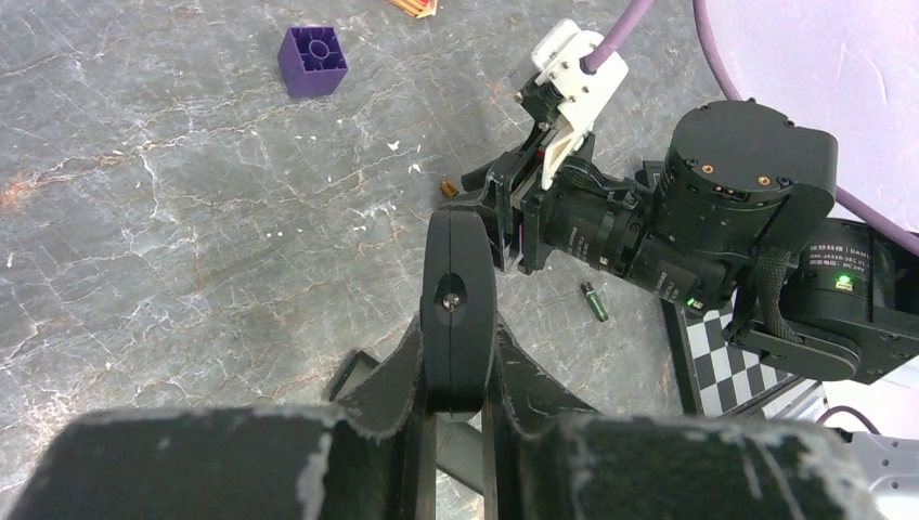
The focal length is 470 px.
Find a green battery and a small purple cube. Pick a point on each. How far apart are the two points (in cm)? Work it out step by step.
Green battery: at (589, 291), depth ≈ 46.5 cm
Small purple cube: at (311, 56), depth ≈ 30.8 cm
Gap in the image plane ≈ 27.9 cm
Depth gap = 46.5 - 30.8 = 15.7 cm
Total distance = sqrt(gap in the image plane^2 + depth gap^2) = sqrt(27.9^2 + 15.7^2) = 32.0 cm
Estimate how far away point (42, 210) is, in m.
0.25
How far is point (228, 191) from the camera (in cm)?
30.5
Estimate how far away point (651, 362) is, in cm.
50.9
